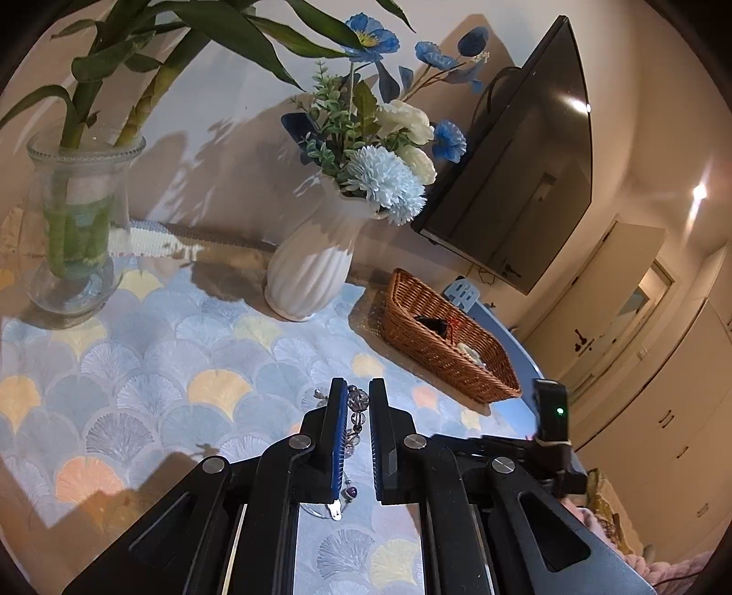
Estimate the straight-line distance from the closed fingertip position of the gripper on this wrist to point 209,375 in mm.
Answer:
162

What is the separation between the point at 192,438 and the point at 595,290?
244.9 cm

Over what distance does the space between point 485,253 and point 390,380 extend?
0.378 meters

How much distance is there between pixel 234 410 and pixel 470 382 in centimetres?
35.8

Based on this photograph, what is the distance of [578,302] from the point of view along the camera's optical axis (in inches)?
69.50

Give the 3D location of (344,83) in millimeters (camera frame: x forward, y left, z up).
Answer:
(218, 16, 233)

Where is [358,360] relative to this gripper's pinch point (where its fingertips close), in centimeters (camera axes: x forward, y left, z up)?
(22.9, 0.2, -2.6)

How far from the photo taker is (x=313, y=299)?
12.59 inches

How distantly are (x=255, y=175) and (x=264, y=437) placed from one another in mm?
302

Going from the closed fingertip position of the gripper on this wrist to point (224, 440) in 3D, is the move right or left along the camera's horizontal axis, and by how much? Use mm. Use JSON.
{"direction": "left", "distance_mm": 105}

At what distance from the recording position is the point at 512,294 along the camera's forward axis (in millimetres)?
1330

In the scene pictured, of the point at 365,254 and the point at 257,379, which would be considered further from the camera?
the point at 365,254

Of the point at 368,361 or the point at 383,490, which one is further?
the point at 368,361

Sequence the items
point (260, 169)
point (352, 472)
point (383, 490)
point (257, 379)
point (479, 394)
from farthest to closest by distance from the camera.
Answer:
1. point (479, 394)
2. point (260, 169)
3. point (257, 379)
4. point (352, 472)
5. point (383, 490)

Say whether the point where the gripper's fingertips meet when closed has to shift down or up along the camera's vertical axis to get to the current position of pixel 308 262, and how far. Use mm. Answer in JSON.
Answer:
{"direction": "up", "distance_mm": 89}

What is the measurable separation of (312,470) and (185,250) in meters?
0.318

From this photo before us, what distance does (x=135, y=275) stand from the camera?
0.771 ft

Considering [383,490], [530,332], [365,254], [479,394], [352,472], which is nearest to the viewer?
[383,490]

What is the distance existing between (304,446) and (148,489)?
0.496 feet

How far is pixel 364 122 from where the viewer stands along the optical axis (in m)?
0.248

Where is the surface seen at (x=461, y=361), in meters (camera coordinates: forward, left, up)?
(0.387, -0.147, -0.071)

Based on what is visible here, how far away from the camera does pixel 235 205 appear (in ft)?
1.076

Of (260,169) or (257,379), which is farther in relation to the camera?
(260,169)

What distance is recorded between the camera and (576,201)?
2.353 feet

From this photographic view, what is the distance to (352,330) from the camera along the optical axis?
0.403m

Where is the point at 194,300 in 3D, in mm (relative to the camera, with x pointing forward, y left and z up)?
(270, 181, 14)

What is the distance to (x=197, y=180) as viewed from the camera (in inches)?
10.72
